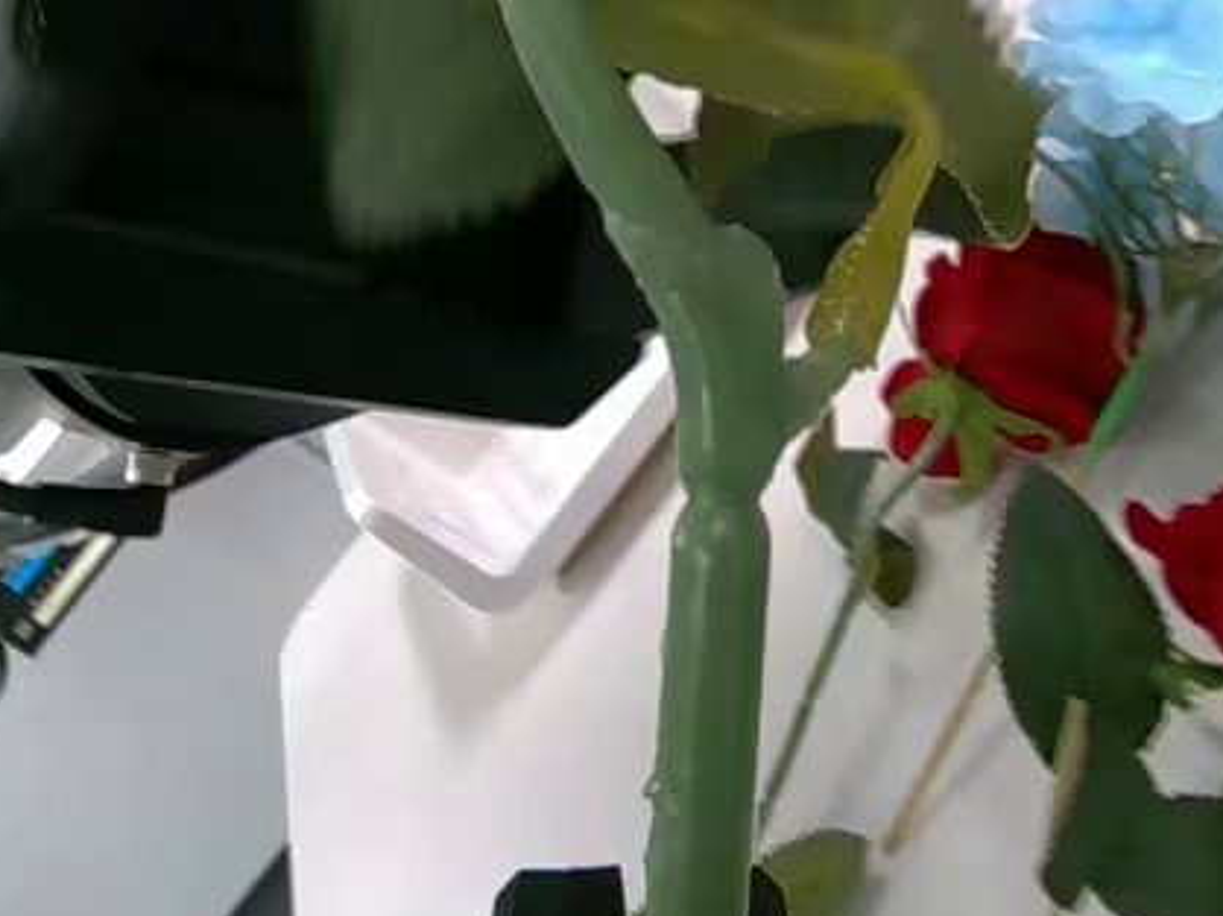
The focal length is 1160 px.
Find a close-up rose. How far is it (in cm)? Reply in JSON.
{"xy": [1054, 335], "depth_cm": 37.4}
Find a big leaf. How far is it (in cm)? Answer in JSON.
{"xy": [1063, 607], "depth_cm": 26.3}
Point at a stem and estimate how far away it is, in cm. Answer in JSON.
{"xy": [940, 431], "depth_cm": 40.1}
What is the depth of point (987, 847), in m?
0.321
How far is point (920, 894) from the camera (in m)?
0.328
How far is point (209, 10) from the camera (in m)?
0.165
